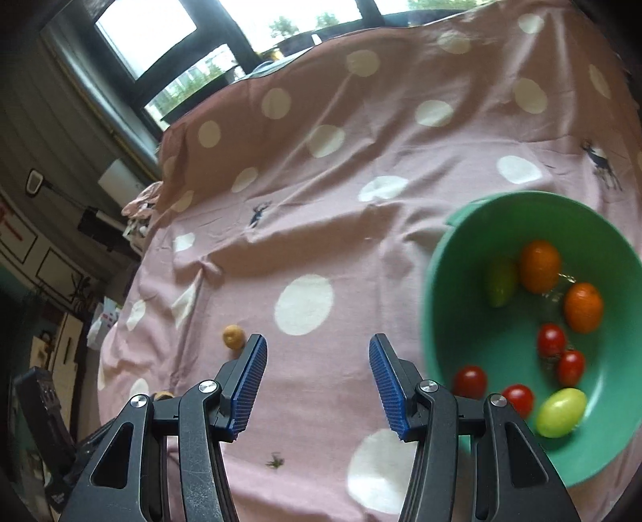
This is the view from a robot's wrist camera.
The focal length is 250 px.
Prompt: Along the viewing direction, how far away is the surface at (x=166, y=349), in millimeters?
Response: 300

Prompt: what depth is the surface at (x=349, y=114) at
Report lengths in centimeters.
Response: 37.9

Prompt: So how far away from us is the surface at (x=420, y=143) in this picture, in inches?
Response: 12.7

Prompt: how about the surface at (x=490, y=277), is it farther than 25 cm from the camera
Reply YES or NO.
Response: NO

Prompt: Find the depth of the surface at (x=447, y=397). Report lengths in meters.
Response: 0.068

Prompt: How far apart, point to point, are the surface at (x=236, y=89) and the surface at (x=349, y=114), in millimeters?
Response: 274

